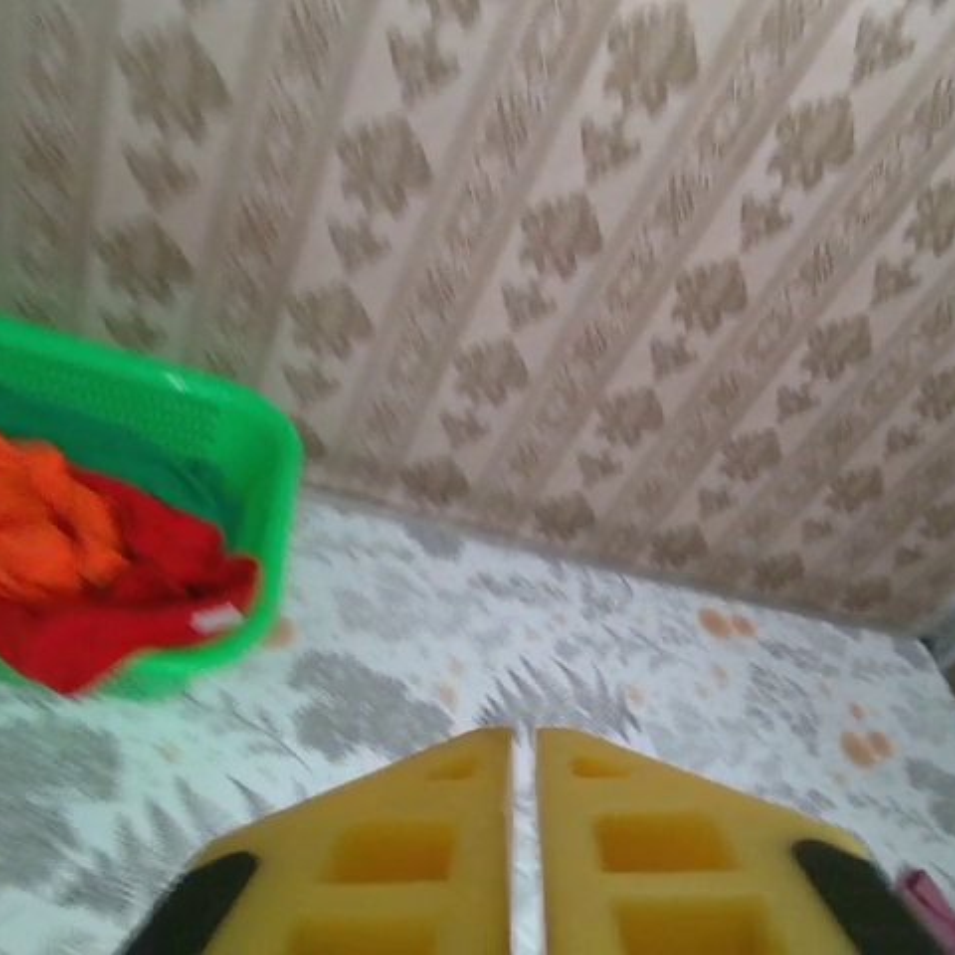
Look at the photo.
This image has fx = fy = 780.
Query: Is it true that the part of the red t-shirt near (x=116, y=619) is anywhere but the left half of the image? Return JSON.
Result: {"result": "no"}
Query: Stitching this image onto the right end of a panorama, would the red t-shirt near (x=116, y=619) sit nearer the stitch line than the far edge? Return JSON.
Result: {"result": "yes"}
